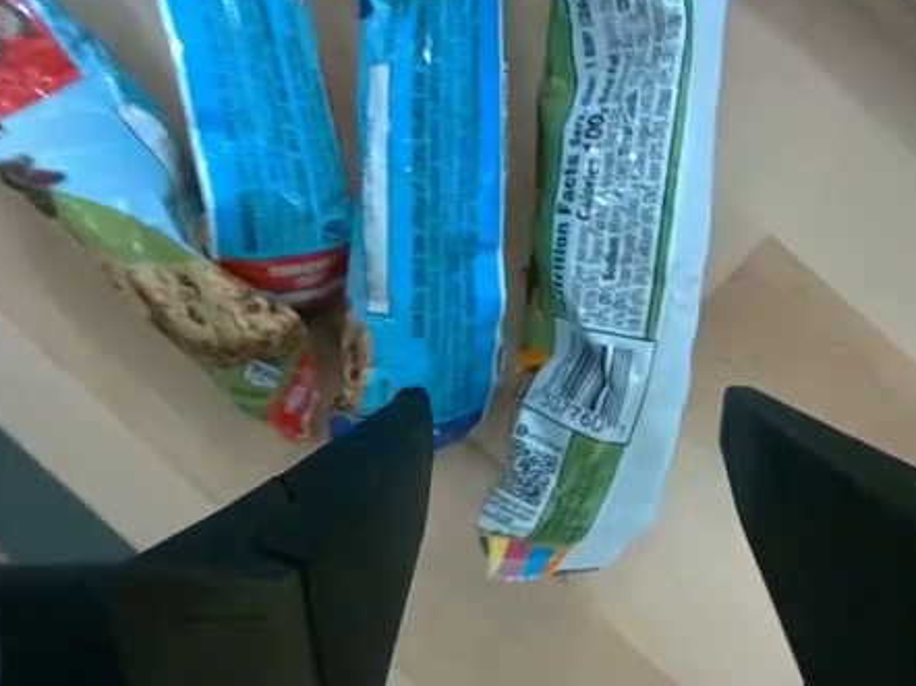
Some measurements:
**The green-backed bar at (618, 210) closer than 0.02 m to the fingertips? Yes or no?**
no

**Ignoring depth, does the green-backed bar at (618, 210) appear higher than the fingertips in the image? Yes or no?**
yes

